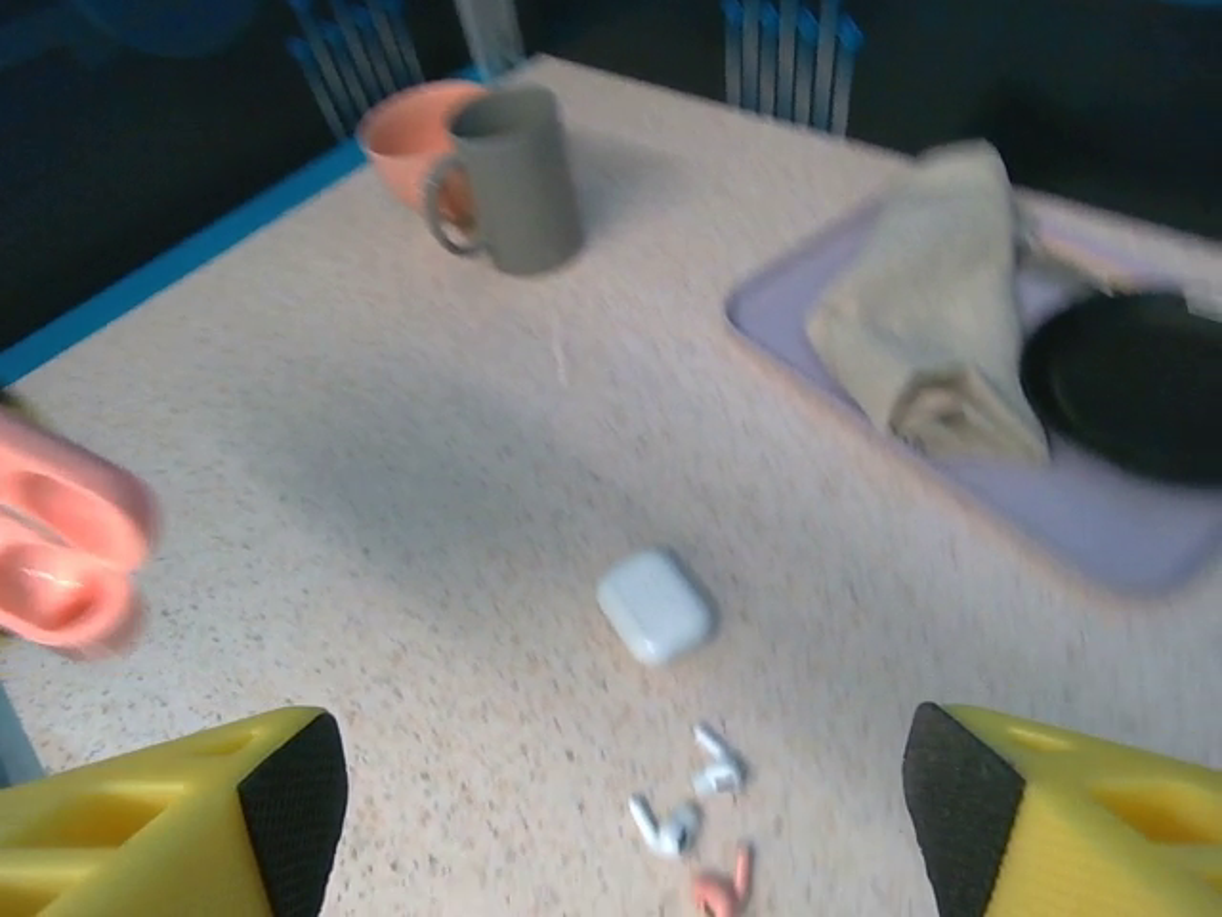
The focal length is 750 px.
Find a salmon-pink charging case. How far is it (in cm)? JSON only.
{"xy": [79, 520], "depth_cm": 16.0}
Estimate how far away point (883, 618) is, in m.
0.368
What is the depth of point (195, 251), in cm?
70.2
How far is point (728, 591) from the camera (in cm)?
38.9
